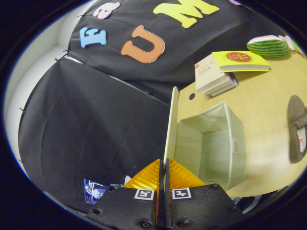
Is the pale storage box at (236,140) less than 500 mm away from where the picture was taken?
yes
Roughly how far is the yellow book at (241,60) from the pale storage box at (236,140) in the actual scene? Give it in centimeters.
About 40.9 cm.
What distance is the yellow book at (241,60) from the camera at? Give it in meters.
About 0.286 m from the camera.
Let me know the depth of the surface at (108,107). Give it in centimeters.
86.1 cm or so.
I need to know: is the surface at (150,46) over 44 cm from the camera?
yes
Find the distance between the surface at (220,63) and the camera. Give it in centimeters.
Roughly 34.0 cm.
